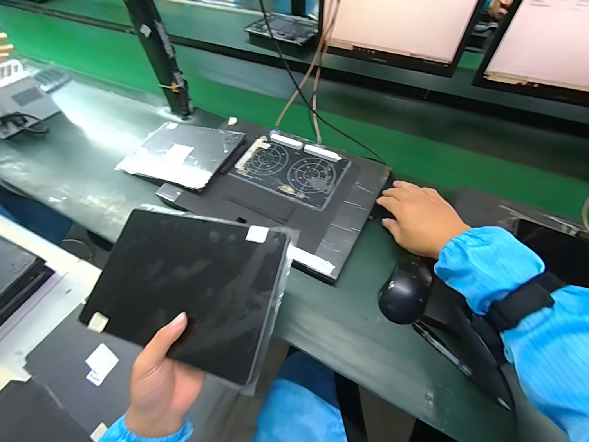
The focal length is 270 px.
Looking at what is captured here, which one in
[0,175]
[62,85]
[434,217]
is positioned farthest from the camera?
[62,85]

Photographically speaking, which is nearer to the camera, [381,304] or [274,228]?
[274,228]

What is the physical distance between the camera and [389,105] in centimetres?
75.9

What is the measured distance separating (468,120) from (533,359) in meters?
0.604

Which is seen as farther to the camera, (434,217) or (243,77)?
(243,77)

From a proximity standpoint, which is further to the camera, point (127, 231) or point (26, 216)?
point (26, 216)

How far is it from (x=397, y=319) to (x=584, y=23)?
615mm

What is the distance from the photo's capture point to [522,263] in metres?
0.293

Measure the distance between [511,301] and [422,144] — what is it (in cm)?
53.5

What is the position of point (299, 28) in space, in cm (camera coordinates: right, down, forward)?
(1.9, -69.4, 96.7)

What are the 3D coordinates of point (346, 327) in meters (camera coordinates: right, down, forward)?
(0.077, 0.158, 0.399)

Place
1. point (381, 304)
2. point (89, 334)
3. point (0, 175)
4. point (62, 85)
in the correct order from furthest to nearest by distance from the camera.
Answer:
point (62, 85), point (0, 175), point (89, 334), point (381, 304)

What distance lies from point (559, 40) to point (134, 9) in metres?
0.810

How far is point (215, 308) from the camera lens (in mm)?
309

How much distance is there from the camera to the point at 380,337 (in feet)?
1.259

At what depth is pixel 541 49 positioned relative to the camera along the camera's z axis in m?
0.533

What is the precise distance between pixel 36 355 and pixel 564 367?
2.439 ft

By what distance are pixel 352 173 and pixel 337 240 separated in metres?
0.145

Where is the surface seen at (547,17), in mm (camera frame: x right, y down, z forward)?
(466, -374, 495)

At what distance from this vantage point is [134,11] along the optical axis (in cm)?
51.5

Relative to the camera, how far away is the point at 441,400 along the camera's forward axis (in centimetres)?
34.2

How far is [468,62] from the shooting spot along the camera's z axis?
2.061ft

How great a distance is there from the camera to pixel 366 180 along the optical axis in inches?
19.98
